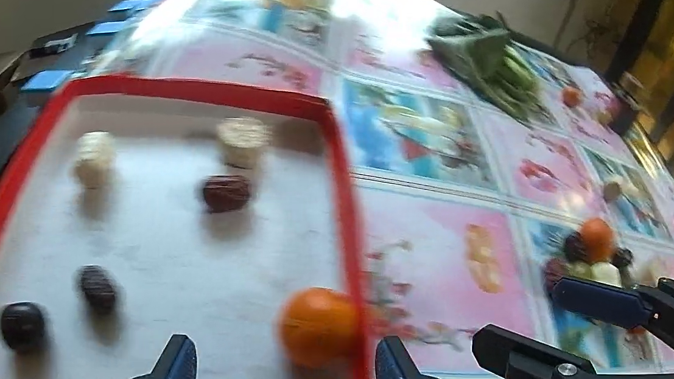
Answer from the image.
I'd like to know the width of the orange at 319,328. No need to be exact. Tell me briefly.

In reality, the orange at 319,328 is 35 mm wide.

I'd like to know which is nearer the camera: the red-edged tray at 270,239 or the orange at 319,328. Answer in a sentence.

Of the red-edged tray at 270,239 and the orange at 319,328, the shallower in depth is the orange.

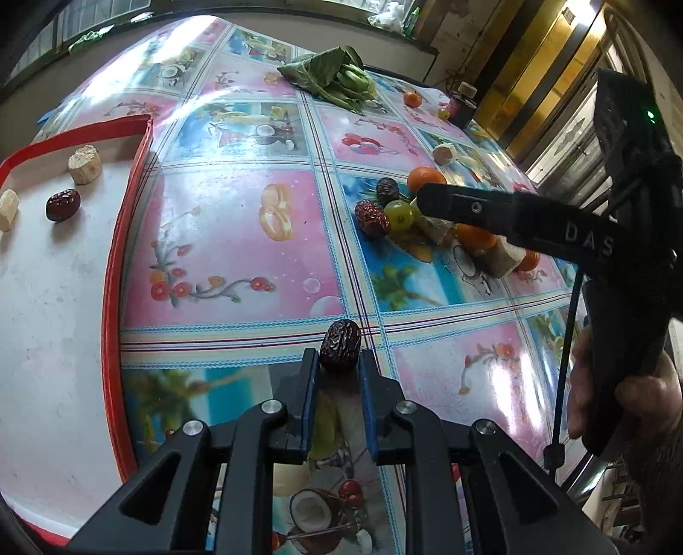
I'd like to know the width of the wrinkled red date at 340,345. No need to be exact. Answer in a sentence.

In reality, the wrinkled red date at 340,345 is 18 mm wide.

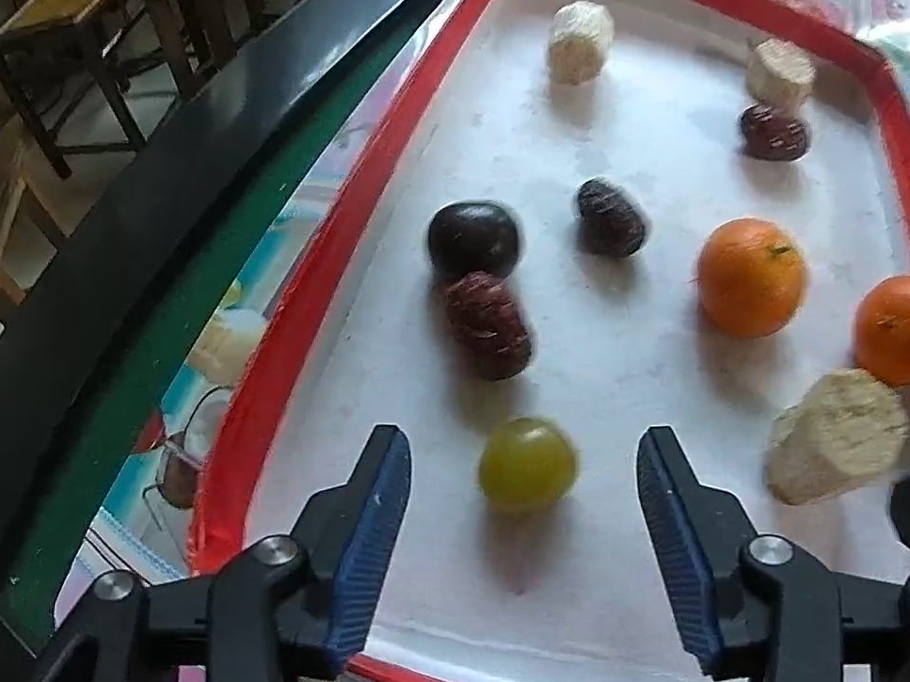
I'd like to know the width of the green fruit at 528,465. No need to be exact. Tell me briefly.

In reality, the green fruit at 528,465 is 24 mm wide.

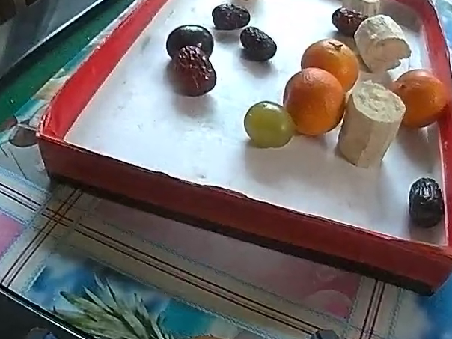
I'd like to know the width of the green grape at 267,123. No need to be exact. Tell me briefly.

In reality, the green grape at 267,123 is 23 mm wide.

